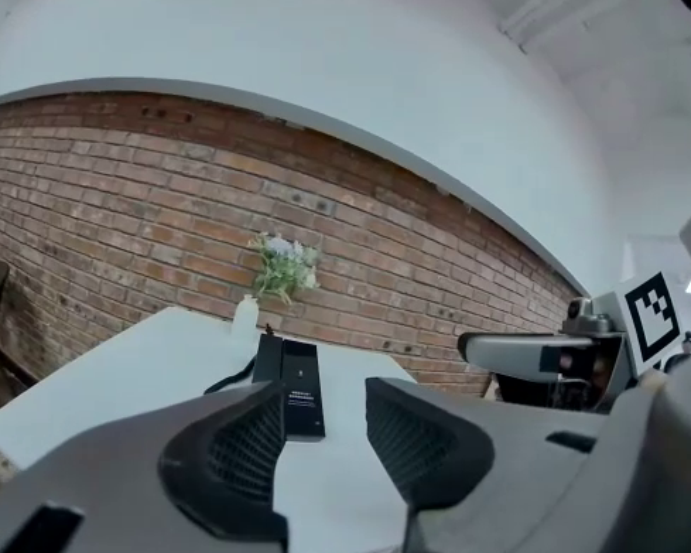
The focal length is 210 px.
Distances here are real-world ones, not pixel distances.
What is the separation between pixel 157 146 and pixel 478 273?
1.379m

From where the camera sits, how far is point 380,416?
0.288ft

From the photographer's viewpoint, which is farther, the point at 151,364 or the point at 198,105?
the point at 198,105

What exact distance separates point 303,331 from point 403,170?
0.697m

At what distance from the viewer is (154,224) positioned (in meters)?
0.527

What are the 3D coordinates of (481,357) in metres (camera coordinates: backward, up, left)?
(-0.148, -0.062, -0.106)

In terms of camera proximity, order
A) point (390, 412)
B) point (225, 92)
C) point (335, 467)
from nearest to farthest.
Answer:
point (390, 412)
point (335, 467)
point (225, 92)

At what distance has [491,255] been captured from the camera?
0.937m

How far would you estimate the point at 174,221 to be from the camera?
1.796 feet

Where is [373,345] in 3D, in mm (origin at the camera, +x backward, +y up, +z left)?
(-795, -265, -110)

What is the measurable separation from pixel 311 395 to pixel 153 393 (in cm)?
26.4

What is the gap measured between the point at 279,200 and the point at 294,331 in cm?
44.1

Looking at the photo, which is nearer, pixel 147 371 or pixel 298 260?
pixel 147 371

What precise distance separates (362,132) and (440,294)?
0.677m

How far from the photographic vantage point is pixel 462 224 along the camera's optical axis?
86.3 centimetres

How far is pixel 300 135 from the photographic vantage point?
0.633 meters

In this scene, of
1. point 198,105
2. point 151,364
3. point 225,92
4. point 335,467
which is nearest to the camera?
point 335,467

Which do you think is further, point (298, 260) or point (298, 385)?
point (298, 260)

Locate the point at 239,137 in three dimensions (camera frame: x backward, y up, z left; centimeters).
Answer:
(-57.7, 45.8, 33.9)

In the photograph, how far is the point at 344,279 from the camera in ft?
2.401

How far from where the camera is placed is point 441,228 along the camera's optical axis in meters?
0.831

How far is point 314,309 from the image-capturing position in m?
0.711

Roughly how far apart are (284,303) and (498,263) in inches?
39.95
